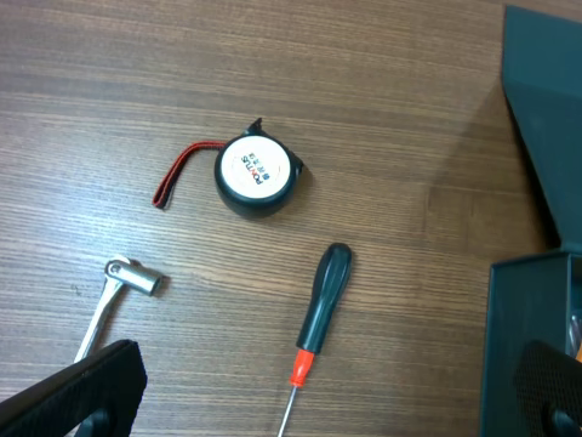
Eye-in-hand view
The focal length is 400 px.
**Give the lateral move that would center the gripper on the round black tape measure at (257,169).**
4.9 cm to the left

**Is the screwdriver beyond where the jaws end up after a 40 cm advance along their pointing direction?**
no

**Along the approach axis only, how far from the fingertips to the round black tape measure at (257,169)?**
approx. 17.4 cm

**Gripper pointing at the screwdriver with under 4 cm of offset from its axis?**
no

